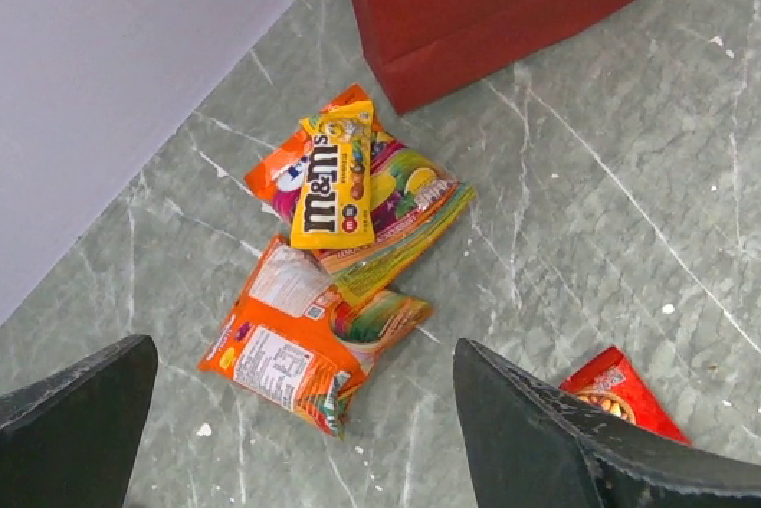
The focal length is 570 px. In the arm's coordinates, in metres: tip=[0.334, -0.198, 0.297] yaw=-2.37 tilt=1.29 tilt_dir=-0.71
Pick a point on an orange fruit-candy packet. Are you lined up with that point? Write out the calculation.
Orange fruit-candy packet: at (292, 343)
Spot straight below the gripper: (463, 460)
Gap right in the picture ≈ -0.114 m
Gap up in the picture ≈ 0.084 m
Picture right, in the arm's axes = (cos(yaw), sin(yaw)) = (cos(-2.37), sin(-2.37)) = (-0.717, -0.697)
Picture up, in the arm's axes = (-sin(yaw), cos(yaw)) = (0.697, -0.717)
Move = gap right · picture right + gap up · picture up = -0.114 · (-0.717, -0.697) + 0.084 · (0.697, -0.717) = (0.140, 0.019) m
Goal = tip + move = (0.334, -0.198) + (0.140, 0.019) = (0.474, -0.179) m
Length of the move = √(0.140² + 0.019²) = 0.141 m
Lined up (within 0.02 m)? 0.141 ≥ 0.02, so no
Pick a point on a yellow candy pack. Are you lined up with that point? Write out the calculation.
Yellow candy pack: at (331, 220)
Spot straight below the gripper: (463, 460)
Gap right in the picture ≈ -0.079 m
Gap up in the picture ≈ 0.177 m
Picture right, in the arm's axes = (cos(yaw), sin(yaw)) = (cos(-2.37), sin(-2.37)) = (-0.717, -0.697)
Picture up, in the arm's axes = (-sin(yaw), cos(yaw)) = (0.697, -0.717)
Move = gap right · picture right + gap up · picture up = -0.079 · (-0.717, -0.697) + 0.177 · (0.697, -0.717) = (0.180, -0.072) m
Goal = tip + move = (0.334, -0.198) + (0.180, -0.072) = (0.514, -0.270) m
Length of the move = √(0.180² + (-0.072)²) = 0.194 m
Lined up (within 0.02 m)? 0.194 ≥ 0.02, so no
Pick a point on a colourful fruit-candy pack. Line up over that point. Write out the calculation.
Colourful fruit-candy pack: at (417, 199)
Spot straight below the gripper: (463, 460)
Gap right in the picture ≈ -0.014 m
Gap up in the picture ≈ 0.194 m
Picture right, in the arm's axes = (cos(yaw), sin(yaw)) = (cos(-2.37), sin(-2.37)) = (-0.717, -0.697)
Picture up, in the arm's axes = (-sin(yaw), cos(yaw)) = (0.697, -0.717)
Move = gap right · picture right + gap up · picture up = -0.014 · (-0.717, -0.697) + 0.194 · (0.697, -0.717) = (0.145, -0.129) m
Goal = tip + move = (0.334, -0.198) + (0.145, -0.129) = (0.479, -0.327) m
Length of the move = √(0.145² + (-0.129)²) = 0.194 m
Already lined up (within 0.02 m)? 0.194 ≥ 0.02, so no
